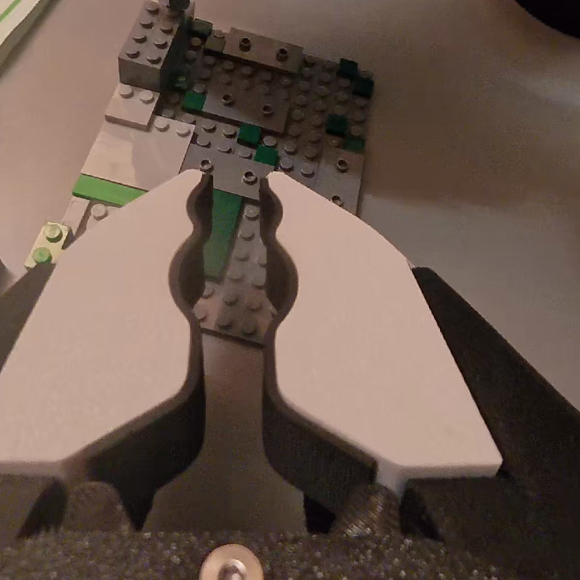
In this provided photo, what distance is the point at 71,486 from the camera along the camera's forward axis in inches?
2.48

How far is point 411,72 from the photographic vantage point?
0.760 feet

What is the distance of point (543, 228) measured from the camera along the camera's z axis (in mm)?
215

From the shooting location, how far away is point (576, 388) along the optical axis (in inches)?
7.58

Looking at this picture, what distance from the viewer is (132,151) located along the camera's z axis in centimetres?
18.0

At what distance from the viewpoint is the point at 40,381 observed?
2.83 inches

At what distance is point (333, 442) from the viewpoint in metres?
0.070

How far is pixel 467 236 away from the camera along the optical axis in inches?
8.09

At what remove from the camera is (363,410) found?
2.91 inches
